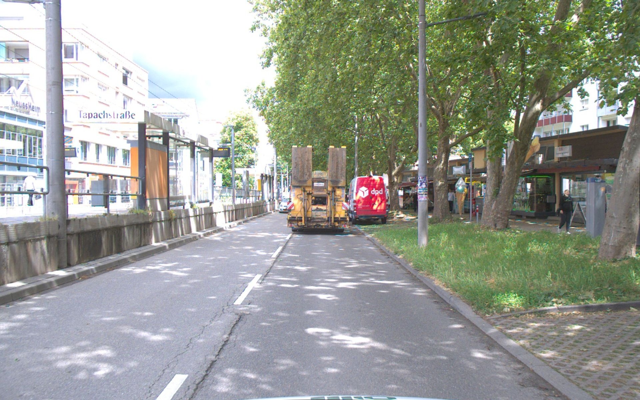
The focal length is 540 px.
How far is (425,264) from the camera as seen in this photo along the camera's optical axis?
10.3 m

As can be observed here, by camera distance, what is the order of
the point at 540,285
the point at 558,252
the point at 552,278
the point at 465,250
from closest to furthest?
1. the point at 540,285
2. the point at 552,278
3. the point at 558,252
4. the point at 465,250

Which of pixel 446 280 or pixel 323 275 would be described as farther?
pixel 323 275

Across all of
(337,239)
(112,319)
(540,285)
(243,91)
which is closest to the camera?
(112,319)

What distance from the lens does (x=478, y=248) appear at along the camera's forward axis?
41.2 feet

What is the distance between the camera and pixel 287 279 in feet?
33.5

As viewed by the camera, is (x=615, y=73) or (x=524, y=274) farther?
(x=615, y=73)

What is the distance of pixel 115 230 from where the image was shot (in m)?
12.2

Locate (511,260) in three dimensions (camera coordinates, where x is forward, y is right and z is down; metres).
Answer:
(10.12, 3.50, 1.14)

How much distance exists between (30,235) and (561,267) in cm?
835

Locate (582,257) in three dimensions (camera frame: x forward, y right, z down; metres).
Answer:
(10.01, 4.79, 1.07)

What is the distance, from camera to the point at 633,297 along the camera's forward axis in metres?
7.25

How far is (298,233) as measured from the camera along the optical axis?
76.1 feet

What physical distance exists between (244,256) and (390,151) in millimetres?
27041

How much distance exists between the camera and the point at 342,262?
509 inches

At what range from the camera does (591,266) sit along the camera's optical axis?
25.8ft

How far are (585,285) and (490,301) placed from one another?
4.50ft

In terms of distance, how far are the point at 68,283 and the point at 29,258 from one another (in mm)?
762

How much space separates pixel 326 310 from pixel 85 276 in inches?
192

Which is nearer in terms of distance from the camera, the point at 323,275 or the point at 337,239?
the point at 323,275

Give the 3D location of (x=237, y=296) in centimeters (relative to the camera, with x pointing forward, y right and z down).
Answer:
(837, -137, 148)

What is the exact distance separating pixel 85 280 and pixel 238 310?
12.0 feet

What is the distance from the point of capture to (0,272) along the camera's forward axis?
25.5 feet
